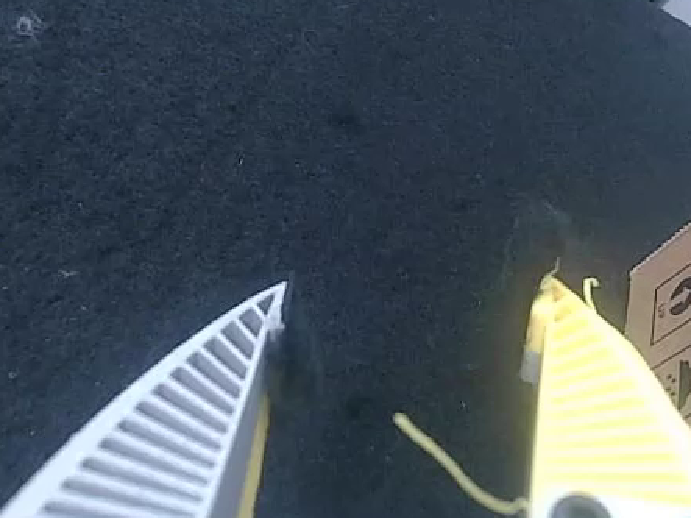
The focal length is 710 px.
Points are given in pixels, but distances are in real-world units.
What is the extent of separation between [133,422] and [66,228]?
11.2cm

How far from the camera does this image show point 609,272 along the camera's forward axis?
243 millimetres

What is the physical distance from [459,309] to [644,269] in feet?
0.233

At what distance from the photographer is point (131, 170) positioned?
20.4cm

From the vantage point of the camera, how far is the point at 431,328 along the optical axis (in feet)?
0.686

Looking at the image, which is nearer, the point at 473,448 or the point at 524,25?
the point at 473,448

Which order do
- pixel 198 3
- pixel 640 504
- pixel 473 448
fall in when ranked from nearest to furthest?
pixel 640 504, pixel 473 448, pixel 198 3

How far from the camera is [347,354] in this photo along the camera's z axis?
19.7 centimetres

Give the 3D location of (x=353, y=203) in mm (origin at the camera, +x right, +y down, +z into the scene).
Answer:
(2, -17, 223)

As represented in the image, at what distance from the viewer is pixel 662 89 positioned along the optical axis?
307mm

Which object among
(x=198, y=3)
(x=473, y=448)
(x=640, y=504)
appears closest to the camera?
(x=640, y=504)

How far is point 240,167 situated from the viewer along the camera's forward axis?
217mm

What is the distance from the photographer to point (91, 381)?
17.3cm

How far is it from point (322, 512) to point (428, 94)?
5.96 inches

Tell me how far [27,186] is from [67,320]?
41 millimetres

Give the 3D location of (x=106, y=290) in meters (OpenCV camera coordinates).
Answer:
(-0.061, 0.008, 0.185)

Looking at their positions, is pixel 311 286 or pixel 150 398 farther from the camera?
pixel 311 286

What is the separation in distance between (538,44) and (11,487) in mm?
248

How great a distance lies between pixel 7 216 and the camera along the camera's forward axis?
18.7 cm

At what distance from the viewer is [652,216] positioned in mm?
264

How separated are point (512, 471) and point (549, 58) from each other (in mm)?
177

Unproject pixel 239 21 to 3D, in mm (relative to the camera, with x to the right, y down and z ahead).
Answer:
(-38, -84, 248)

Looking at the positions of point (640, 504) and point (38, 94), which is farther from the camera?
point (38, 94)
